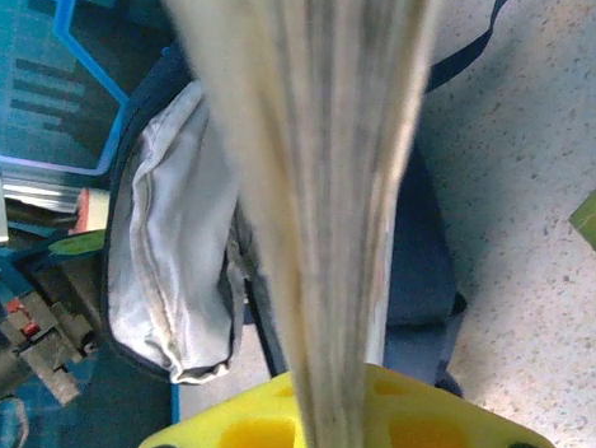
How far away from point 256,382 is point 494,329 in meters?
0.36

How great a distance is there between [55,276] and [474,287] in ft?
0.86

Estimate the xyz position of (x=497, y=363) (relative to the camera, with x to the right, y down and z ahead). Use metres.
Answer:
(0.128, 0.090, 0.314)

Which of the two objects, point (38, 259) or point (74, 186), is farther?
point (74, 186)

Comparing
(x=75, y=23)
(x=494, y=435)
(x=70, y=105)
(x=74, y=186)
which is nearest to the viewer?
(x=494, y=435)

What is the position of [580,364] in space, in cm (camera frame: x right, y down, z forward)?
(15.7, 7.8, 26.7)

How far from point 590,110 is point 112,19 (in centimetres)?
56.0

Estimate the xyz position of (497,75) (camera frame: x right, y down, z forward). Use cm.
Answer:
(14.1, -10.5, 33.8)

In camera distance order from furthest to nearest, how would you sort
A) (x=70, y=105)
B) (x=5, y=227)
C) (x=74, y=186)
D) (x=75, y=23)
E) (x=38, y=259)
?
(x=74, y=186) → (x=70, y=105) → (x=75, y=23) → (x=38, y=259) → (x=5, y=227)

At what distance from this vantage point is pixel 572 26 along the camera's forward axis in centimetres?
29.0

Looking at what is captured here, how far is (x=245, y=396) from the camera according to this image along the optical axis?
78 millimetres

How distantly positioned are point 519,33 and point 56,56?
1.915ft

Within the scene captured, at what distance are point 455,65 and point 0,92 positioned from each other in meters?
0.64

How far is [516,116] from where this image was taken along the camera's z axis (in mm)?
321

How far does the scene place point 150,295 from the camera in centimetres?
29.6

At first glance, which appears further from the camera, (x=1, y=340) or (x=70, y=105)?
(x=70, y=105)

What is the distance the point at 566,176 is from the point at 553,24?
10.1 centimetres

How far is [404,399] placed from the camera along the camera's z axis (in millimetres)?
75

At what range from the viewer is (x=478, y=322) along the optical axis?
0.33m

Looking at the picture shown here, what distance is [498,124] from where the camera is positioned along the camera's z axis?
0.33 metres

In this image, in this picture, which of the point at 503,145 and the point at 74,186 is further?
the point at 74,186

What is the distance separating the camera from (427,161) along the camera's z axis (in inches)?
15.41

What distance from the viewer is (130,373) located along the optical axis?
2.881 ft
